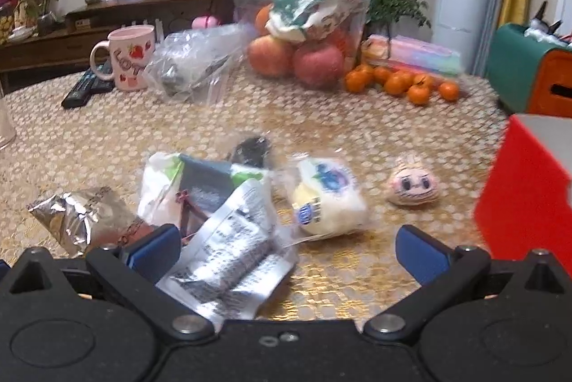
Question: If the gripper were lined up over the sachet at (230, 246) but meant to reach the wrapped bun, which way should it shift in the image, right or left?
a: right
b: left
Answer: a: right

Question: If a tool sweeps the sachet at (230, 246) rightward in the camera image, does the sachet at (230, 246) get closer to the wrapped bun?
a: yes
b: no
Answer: a: yes

